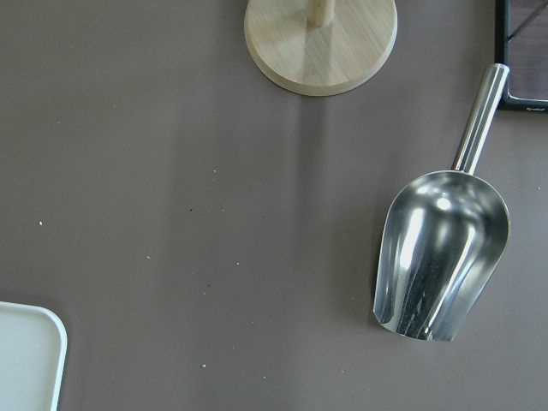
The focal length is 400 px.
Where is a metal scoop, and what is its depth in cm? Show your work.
Location: (446, 233)
Opposite edges: (413, 181), (508, 228)
Apparent span = √((508 − 413)² + (228 − 181)²) = 106 px
Physical span ≈ 8.3 cm
Distance from the camera = focal length × physical span / apparent span = 400 × 8.3 / 106 = 31.3 cm
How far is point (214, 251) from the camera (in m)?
0.373
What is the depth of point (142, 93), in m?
0.401
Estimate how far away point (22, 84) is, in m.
0.411
